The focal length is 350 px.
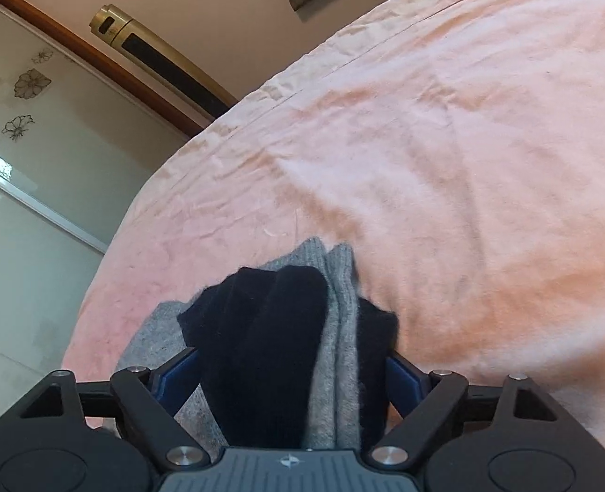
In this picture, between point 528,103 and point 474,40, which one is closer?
point 528,103

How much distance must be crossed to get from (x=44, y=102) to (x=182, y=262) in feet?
3.81

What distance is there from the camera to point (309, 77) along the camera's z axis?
0.40 m

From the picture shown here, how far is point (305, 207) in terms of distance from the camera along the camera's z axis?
0.812 feet

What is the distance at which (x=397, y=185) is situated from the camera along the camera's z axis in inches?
7.52

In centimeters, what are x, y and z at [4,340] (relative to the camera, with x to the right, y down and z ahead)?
(-77.9, 23.0, 63.8)

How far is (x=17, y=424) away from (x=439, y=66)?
0.30m

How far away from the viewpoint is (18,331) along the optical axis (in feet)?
2.23

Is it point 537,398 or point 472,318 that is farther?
point 472,318

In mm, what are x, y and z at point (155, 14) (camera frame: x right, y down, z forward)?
(-538, -885, 1014)

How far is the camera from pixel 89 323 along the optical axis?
530 mm

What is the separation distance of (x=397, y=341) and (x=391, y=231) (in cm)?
6.3

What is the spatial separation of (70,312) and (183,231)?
69.6cm

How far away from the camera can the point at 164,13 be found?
101.4 cm

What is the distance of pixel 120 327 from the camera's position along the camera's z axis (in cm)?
40.1

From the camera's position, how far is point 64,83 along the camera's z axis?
1.04m

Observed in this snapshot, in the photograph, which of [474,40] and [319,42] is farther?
[319,42]
